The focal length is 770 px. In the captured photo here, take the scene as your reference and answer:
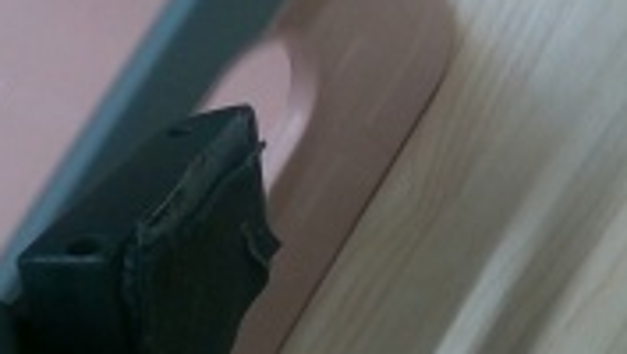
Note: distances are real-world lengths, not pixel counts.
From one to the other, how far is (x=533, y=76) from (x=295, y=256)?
70 mm

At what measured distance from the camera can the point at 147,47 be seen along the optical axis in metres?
0.112

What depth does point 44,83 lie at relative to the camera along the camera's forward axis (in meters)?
0.250

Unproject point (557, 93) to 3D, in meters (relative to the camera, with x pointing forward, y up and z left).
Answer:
(0.175, 0.020, -0.058)

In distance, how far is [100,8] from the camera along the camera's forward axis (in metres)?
0.249

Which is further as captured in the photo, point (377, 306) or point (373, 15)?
point (377, 306)

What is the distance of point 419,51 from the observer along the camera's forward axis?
0.567ft

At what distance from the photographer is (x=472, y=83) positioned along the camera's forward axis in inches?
7.33

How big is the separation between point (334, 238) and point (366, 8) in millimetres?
58

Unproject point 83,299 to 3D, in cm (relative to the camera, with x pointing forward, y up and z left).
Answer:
(7.5, -1.1, 2.0)

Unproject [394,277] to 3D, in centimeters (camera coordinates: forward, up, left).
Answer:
(18.1, -2.4, -2.0)

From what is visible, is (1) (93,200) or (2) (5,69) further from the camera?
(2) (5,69)

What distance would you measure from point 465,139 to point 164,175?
0.108 m

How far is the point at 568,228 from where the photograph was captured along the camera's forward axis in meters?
0.165

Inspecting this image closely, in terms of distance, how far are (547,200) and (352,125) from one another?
4.8 cm

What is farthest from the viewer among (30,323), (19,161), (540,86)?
(19,161)

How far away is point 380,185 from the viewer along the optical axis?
19.0 centimetres

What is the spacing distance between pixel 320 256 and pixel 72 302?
108 mm

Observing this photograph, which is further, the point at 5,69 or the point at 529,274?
the point at 5,69

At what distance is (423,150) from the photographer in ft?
0.615

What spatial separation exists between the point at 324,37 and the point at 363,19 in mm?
12

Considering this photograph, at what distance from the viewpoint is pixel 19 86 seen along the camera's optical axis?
0.255m

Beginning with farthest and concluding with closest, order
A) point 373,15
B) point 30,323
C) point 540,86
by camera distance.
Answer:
point 540,86 > point 373,15 > point 30,323
